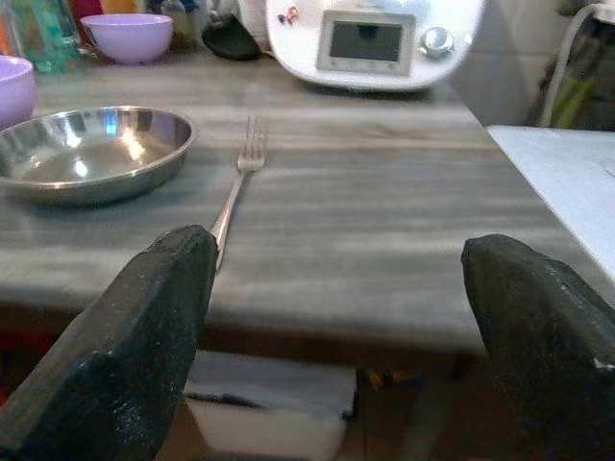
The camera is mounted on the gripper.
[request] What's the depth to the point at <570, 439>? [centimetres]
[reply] 6.3
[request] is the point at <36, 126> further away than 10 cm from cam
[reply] yes
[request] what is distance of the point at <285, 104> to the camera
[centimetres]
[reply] 49.0
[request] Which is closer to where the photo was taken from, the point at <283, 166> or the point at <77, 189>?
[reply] point at <77, 189>
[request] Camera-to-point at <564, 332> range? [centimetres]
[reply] 6.3
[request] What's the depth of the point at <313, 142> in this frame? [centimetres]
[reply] 38.7
